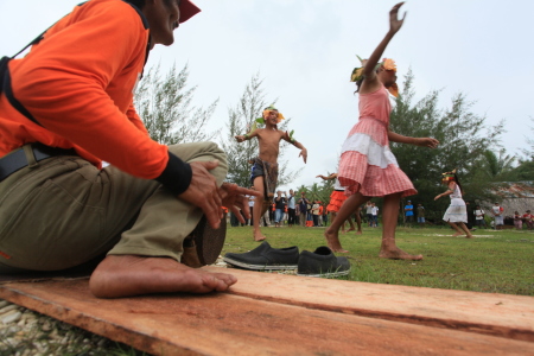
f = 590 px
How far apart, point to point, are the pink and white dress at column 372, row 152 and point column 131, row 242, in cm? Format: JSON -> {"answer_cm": 243.7}
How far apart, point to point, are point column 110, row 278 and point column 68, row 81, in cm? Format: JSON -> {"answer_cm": 66.6}
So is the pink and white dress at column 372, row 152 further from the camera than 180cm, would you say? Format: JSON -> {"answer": true}
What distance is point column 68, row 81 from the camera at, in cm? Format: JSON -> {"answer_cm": 193.4}
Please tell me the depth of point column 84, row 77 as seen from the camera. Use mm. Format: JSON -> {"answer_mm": 1966}
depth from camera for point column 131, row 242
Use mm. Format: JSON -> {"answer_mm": 2101}
